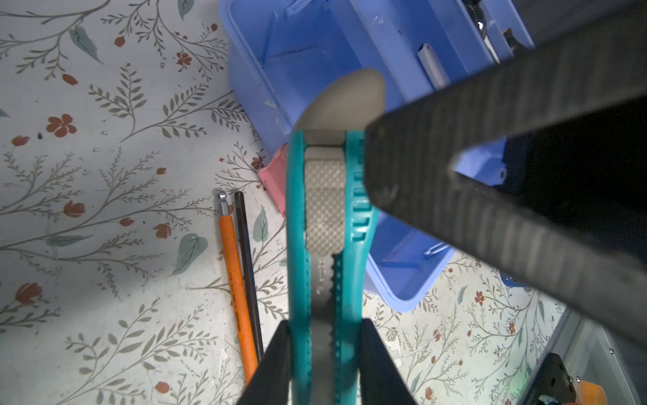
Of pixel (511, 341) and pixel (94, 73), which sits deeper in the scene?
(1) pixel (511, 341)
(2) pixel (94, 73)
(1)
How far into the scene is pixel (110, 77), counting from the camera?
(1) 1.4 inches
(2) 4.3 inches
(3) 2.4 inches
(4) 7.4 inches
(4)
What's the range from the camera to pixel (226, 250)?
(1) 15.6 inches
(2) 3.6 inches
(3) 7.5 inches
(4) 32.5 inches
(3)
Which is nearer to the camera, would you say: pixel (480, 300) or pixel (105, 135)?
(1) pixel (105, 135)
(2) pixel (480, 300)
(1)
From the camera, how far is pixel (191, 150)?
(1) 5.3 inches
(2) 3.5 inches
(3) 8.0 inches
(3)
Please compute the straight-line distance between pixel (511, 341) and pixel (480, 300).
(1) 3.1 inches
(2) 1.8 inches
(1)
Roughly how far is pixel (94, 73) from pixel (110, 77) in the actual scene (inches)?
0.4 inches
